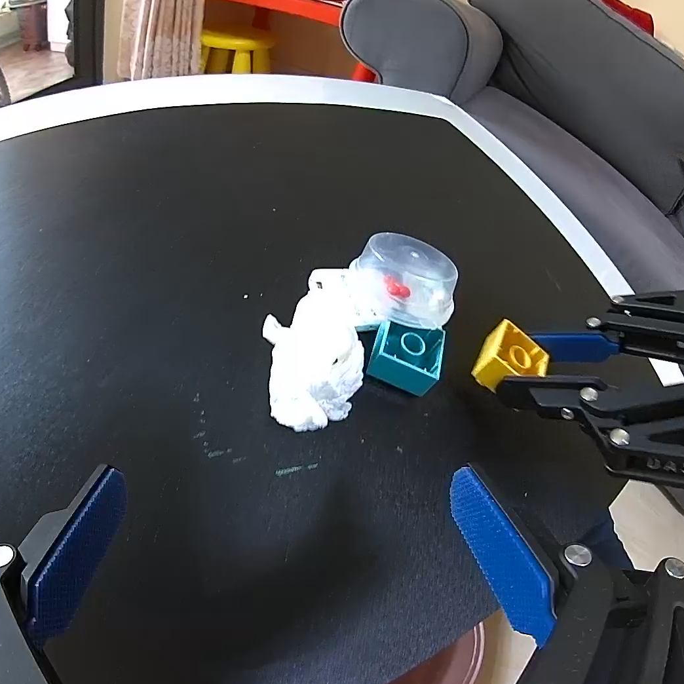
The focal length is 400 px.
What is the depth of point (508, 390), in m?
0.168
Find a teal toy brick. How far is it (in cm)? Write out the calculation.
Position in the image: (406, 358)
Endpoints: (401, 388), (410, 327)
Size in the image = √((410 − 401)² + (388 − 327)²) = 62 px
Real size ≈ 3.0 cm
Distance from the camera = focal length × real size ÷ size in the image = 400 × 3.0 ÷ 62 = 19.4 cm
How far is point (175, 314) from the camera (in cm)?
19.5
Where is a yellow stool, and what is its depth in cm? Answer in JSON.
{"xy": [249, 44], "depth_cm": 99.3}
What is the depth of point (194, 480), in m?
0.156
